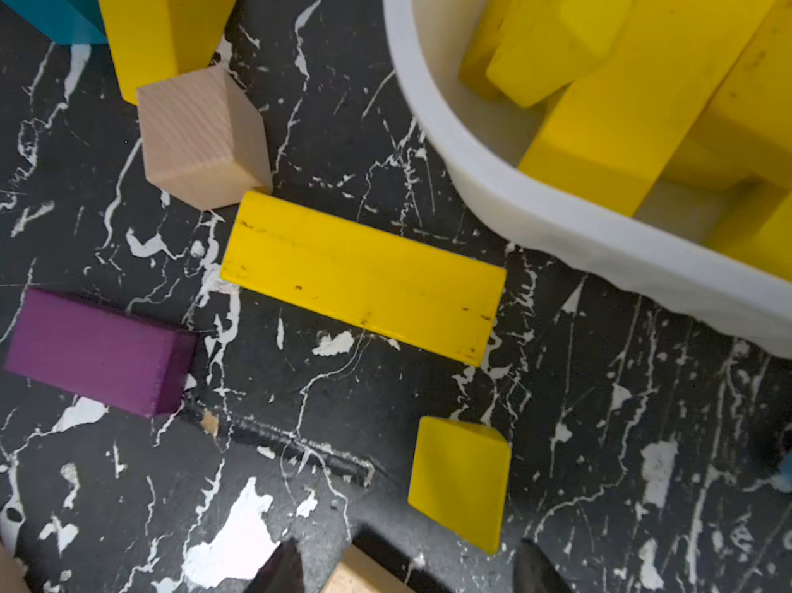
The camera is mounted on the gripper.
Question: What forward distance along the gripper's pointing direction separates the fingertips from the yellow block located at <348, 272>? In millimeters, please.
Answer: ~65 mm.

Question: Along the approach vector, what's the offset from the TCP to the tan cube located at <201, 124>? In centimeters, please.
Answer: ~7.6 cm.

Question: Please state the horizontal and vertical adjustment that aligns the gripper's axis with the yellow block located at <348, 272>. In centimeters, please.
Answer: 2.0 cm to the left / 4.0 cm up.

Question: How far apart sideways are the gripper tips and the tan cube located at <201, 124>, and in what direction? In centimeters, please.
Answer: 6.3 cm to the left.

